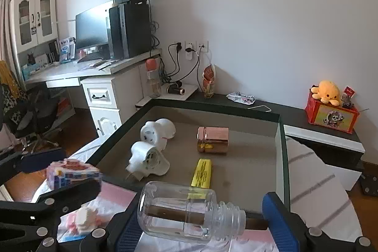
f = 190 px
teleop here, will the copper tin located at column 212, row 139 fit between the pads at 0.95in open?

no

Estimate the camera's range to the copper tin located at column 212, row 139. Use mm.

Roughly 309mm.

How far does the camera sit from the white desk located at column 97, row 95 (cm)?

99.2cm or so.

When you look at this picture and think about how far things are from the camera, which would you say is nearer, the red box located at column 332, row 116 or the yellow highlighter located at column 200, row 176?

The yellow highlighter.

